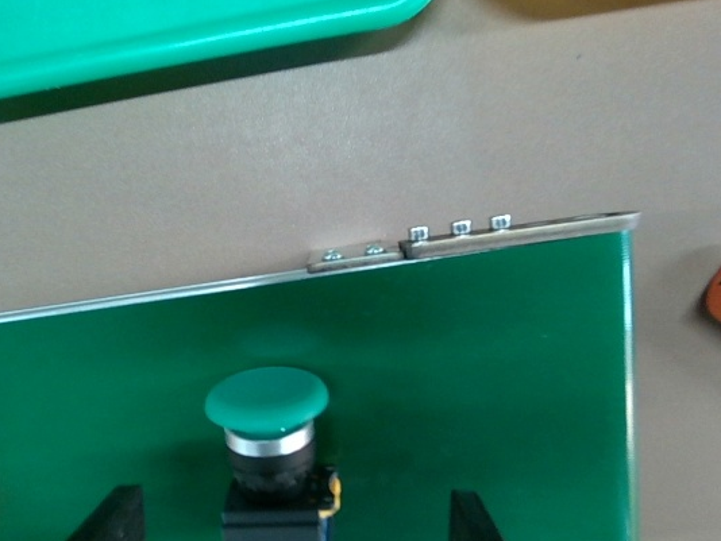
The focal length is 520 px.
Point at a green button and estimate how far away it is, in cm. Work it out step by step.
Pixel: (261, 404)
Opposite edges: (205, 408), (329, 397)
Apparent span = √((329 - 205)² + (408 - 397)²) = 124 px
True span ≈ 4.2 cm
Depth = focal length × true span / apparent span = 520 × 4.2 / 124 = 17.6 cm
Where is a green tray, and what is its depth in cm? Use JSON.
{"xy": [474, 370], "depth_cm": 18.4}
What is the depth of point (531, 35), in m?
0.223
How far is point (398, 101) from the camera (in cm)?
22.9
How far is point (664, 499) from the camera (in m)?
0.267
